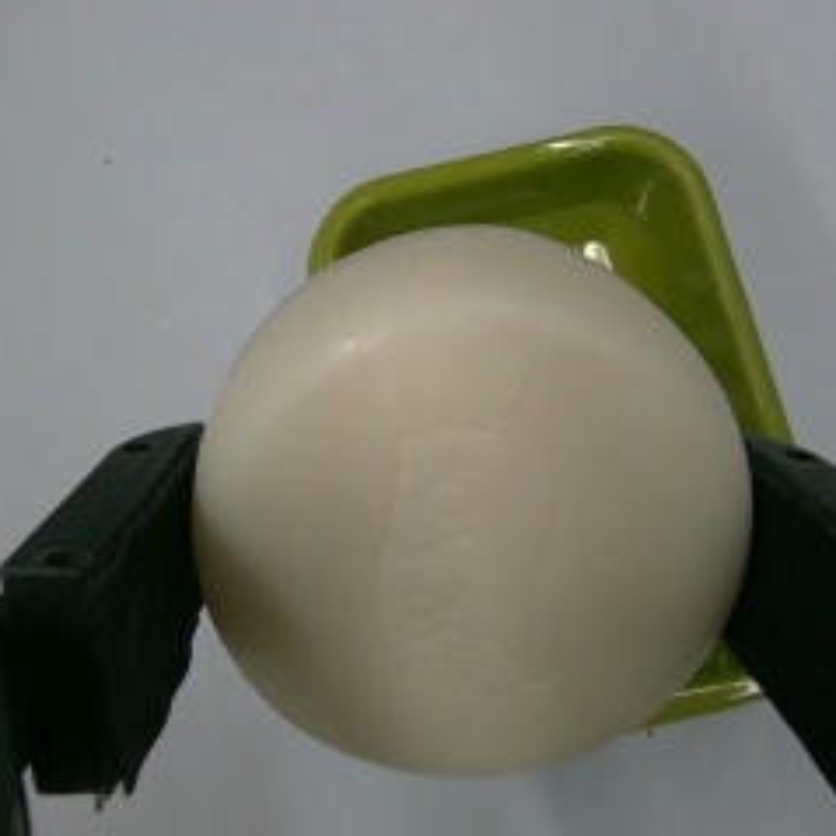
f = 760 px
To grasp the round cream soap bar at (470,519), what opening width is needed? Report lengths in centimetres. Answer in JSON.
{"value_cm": 5.9}

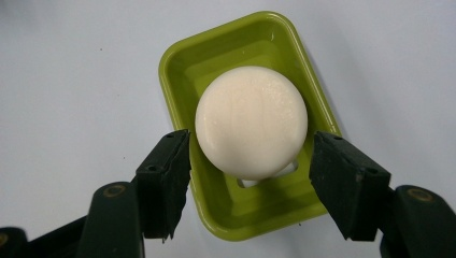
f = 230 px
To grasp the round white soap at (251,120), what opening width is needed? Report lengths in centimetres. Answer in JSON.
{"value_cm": 6.2}

